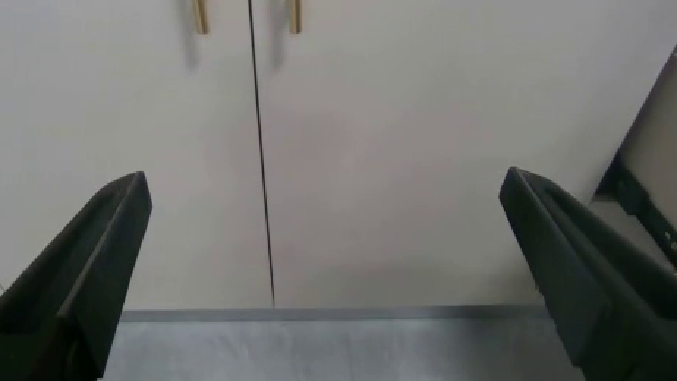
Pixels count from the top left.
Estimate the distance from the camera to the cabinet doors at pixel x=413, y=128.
I'd say 513 mm.
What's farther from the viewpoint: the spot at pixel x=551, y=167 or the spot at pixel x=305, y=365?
That would be the spot at pixel x=305, y=365.
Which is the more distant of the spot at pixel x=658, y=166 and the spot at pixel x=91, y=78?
The more distant is the spot at pixel x=658, y=166.
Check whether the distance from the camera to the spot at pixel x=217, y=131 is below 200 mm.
No
